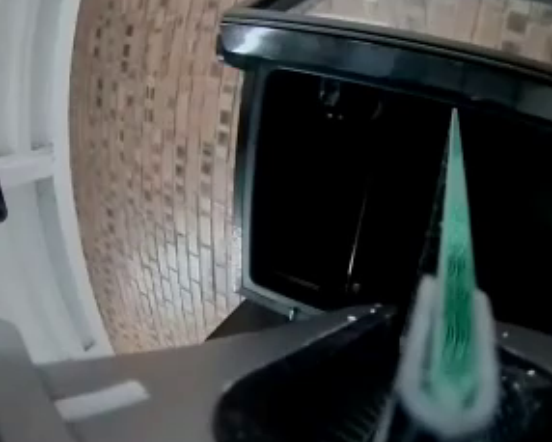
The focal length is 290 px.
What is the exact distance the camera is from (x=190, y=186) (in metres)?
1.034

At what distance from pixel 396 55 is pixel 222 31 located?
18.6 cm

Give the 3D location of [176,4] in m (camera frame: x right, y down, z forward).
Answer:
(-0.378, -0.651, 0.845)

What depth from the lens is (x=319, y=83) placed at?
327 millimetres

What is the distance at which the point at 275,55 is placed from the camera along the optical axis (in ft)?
0.875

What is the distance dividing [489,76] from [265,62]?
239mm

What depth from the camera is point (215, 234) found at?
3.443 ft

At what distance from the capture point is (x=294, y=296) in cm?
43.9

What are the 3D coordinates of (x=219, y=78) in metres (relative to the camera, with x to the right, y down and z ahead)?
(-0.187, -0.398, 0.834)

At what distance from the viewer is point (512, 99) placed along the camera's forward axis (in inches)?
6.37

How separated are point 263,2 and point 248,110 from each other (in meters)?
0.126

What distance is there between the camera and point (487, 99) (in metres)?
0.176

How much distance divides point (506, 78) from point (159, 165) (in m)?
1.103

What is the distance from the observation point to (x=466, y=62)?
0.548 feet

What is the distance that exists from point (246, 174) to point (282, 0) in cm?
21.5

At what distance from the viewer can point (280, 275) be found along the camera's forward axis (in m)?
0.469

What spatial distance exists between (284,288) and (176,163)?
73.4 cm

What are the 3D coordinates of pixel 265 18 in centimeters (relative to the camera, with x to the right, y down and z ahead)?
(-2.4, -18.6, 24.8)
